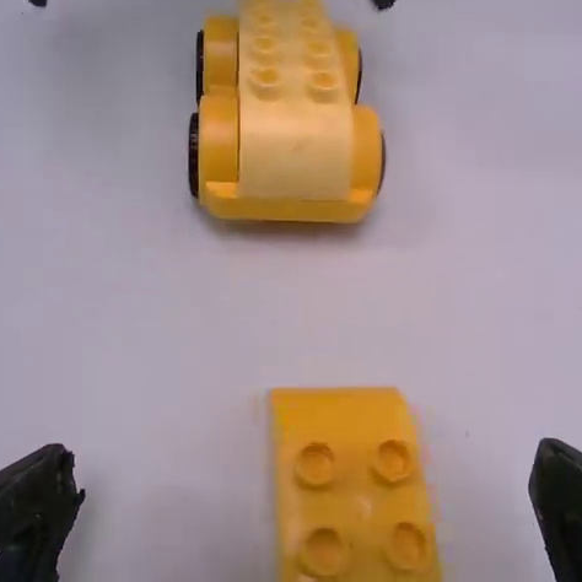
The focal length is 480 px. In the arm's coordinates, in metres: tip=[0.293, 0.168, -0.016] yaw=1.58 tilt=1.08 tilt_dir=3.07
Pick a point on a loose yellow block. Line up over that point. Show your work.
Loose yellow block: pixel (354, 485)
Where the gripper would land: (301, 473)
Offset right in the image: about 0.011 m
Offset up in the image: about -0.002 m
Image right, in the arm's axes = (cos(yaw), sin(yaw)) = (cos(1.58), sin(1.58)) = (-0.009, 1.000)
Image up, in the arm's axes = (-sin(yaw), cos(yaw)) = (-1.000, -0.009)
Move = offset right * image right + offset up * image up = 0.011 * (-0.009, 1.000) + (-0.002) * (-1.000, -0.009) = (0.002, 0.011) m
New position = tip + move = (0.293, 0.168) + (0.002, 0.011) = (0.295, 0.179) m
Distance to move = sqrt(0.002^2 + 0.011^2) = 0.011 m
Lined up to begin with (within 0.02 m)? 0.011 < 0.02, so yes
